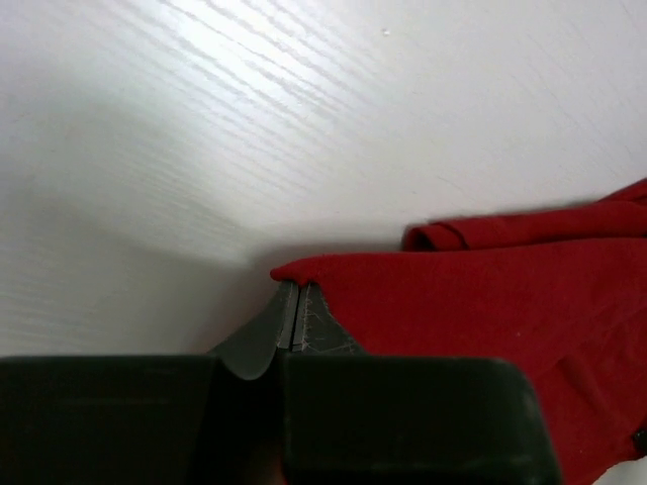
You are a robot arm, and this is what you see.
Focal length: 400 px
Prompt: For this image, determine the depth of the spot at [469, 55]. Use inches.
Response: Somewhere near 6.6 inches.

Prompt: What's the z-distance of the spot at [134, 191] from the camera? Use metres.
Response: Around 0.134 metres.

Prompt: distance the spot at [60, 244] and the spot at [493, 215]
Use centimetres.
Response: approx 19.5 centimetres

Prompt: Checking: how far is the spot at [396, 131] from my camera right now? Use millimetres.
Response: Looks like 167 millimetres.

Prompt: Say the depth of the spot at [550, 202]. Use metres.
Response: It's about 0.224 metres away.

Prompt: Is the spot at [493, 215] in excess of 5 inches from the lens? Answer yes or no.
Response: Yes

